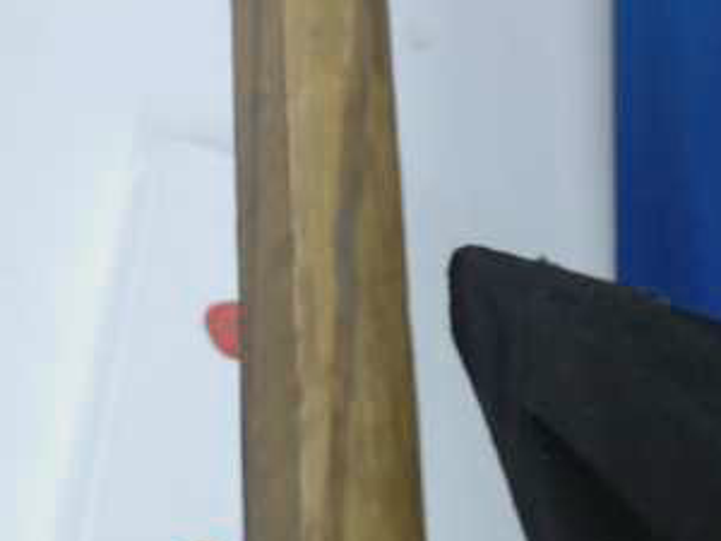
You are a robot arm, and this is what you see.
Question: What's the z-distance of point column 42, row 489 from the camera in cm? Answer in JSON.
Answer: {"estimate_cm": 34.4}

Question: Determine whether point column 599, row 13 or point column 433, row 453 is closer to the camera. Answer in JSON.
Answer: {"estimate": "point column 433, row 453"}

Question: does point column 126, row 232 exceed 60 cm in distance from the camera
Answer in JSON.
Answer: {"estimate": false}

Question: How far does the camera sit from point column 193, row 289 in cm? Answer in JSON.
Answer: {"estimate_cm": 36.8}

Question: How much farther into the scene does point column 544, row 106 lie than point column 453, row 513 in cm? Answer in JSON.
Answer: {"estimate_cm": 6.5}

